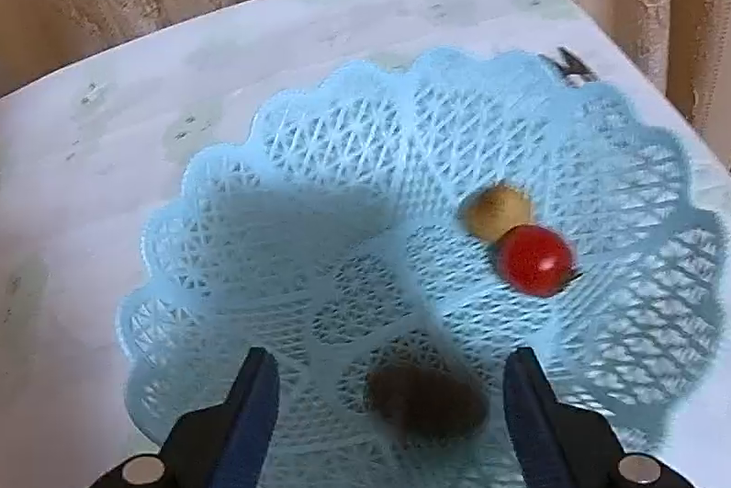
How far does the camera sit from the red fruit at (537, 263)?
About 0.208 m
What's the straight distance from the light blue lattice plate at (318, 243) over to the red fruit at (537, 263)?
About 0.102 m
How wide is the red fruit at (537, 263), for grasping purposes?
About 0.030 m
what depth is the light blue lattice plate at
About 0.258 m
